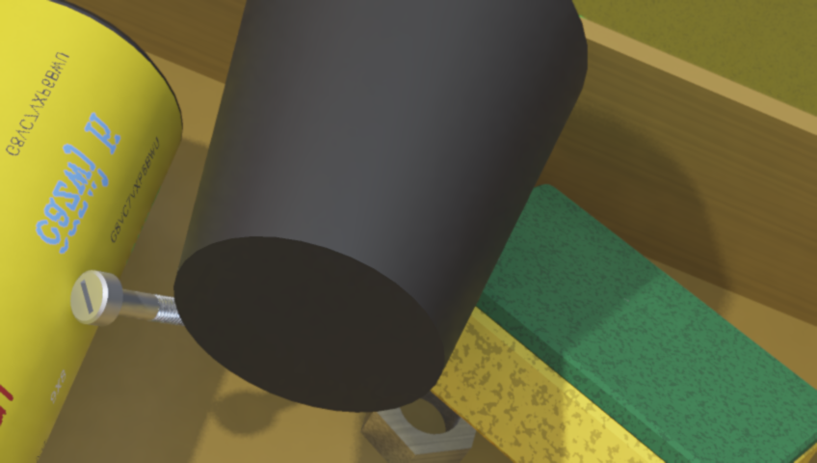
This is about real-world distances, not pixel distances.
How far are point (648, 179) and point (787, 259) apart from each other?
0.05 metres

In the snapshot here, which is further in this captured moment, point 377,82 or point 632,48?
point 632,48

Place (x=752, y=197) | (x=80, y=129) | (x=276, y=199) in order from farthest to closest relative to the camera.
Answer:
(x=752, y=197), (x=80, y=129), (x=276, y=199)

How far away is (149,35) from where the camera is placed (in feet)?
1.48

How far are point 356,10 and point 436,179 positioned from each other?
0.133 feet

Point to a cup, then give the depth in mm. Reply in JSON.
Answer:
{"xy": [369, 186], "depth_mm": 314}

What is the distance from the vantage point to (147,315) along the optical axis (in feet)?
1.18

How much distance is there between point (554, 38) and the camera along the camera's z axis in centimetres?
35.3

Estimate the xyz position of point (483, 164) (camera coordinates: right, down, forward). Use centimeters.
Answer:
(1.5, -1.3, 33.1)

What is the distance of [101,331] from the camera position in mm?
409

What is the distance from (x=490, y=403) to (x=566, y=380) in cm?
2.1

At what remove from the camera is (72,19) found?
37.3 centimetres

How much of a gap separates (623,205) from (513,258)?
7.0 cm

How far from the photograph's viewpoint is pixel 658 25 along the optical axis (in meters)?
1.60

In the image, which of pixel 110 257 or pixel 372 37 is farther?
pixel 110 257

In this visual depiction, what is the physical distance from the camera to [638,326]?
0.40 meters

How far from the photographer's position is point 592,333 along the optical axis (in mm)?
384

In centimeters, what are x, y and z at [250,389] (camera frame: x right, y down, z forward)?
(-3.9, 3.9, 41.3)
